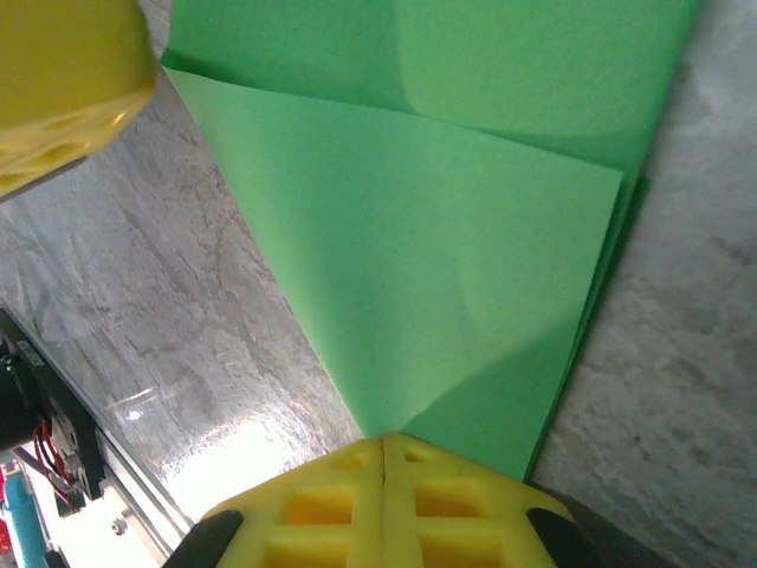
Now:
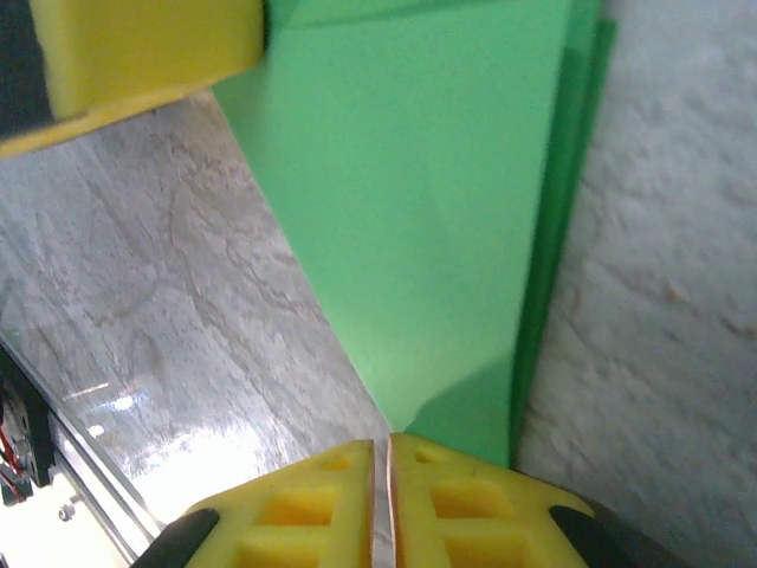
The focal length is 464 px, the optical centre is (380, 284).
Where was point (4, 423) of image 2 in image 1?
[52, 435]
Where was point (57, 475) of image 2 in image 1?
[107, 488]
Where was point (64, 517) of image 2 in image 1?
[117, 531]
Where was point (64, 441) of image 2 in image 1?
[111, 456]
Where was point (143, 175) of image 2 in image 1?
[185, 209]
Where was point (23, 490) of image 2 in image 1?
[75, 501]
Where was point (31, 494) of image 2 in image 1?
[83, 505]
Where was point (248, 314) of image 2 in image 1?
[314, 370]
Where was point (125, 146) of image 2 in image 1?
[163, 176]
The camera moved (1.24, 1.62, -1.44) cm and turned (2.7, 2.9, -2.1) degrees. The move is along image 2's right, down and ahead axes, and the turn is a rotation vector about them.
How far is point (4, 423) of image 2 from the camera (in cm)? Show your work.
In image 1: (52, 435)
Lens distortion: small
Corrected for the turn = (52, 435) rotated by (-2.7, -2.9, 2.1) degrees = (3, 453)
Disparity in y = 453 − 423 = 30 px
Pixels from centre = 453 − 284 = 169 px
Depth = (focal length × move down − pixels from centre × move ahead) / disparity = (464 × 1.62 − 169 × (-1.44)) / 30 = (751.68 − (-243.36)) / 30 = 995.04 / 30 = 33.2 cm
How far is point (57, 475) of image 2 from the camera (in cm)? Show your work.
In image 1: (107, 488)
Lens distortion: small
Corrected for the turn = (107, 488) rotated by (-2.7, -2.9, 2.1) degrees = (60, 511)
Disparity in y = 511 − 475 = 36 px
Pixels from centre = 511 − 284 = 227 px
Depth = (focal length × move down − pixels from centre × move ahead) / disparity = (464 × 1.62 − 227 × (-1.44)) / 36 = (751.68 − (-326.88)) / 36 = 1078.56 / 36 = 30.0 cm
